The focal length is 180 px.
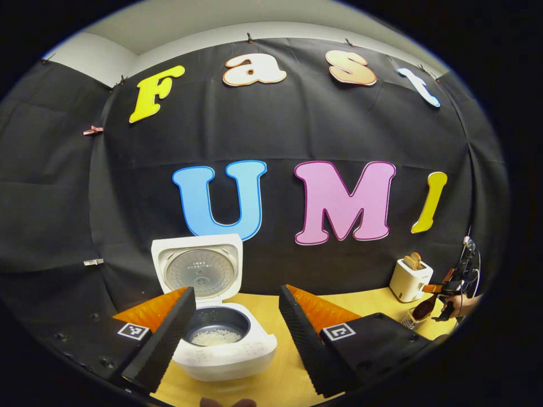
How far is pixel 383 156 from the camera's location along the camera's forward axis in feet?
1.684

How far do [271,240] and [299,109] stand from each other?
1.702 ft

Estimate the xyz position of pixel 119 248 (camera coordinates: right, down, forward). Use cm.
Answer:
(-71.3, 24.4, 61.1)

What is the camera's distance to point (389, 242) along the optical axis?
1.935 ft

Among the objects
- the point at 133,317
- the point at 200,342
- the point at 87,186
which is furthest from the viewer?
the point at 87,186

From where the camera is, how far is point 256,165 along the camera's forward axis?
0.562 m

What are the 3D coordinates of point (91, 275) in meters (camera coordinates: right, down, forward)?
(-0.793, 0.373, 0.444)

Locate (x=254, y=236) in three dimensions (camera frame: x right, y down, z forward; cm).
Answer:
(-5.9, 13.2, 62.7)

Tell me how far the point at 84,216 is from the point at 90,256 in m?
0.219

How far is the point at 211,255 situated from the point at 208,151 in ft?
1.269

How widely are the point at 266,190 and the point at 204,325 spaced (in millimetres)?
549

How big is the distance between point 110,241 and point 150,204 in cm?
32.3

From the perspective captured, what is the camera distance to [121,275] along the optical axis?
0.591 metres

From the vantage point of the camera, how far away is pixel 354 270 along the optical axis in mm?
646

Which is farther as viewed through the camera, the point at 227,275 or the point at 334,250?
the point at 334,250

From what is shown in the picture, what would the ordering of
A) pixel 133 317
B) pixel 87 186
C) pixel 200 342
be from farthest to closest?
pixel 87 186 > pixel 200 342 > pixel 133 317

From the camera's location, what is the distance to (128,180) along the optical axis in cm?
60.8

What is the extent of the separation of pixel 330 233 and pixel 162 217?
65.0 cm

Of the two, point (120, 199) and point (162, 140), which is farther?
point (120, 199)

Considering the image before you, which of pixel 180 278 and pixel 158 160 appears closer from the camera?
pixel 180 278

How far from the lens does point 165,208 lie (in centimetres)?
62.6

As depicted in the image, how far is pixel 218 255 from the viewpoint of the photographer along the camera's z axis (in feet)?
1.470

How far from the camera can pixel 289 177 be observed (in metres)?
0.565
